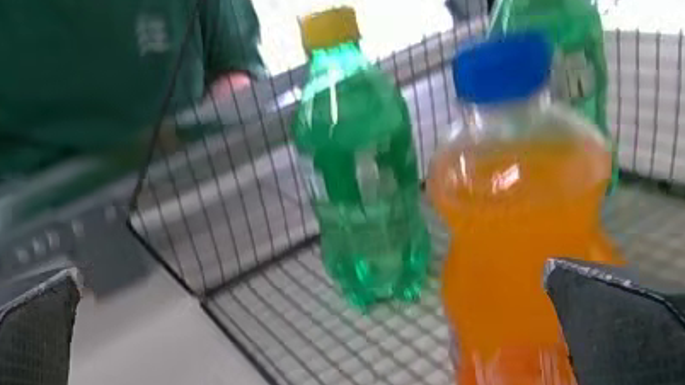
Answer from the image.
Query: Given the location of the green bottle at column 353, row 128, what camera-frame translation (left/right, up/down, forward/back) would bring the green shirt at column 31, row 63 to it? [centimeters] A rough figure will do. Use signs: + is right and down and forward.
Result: (32, 18, -51)
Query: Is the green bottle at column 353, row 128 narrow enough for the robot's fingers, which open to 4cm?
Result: no
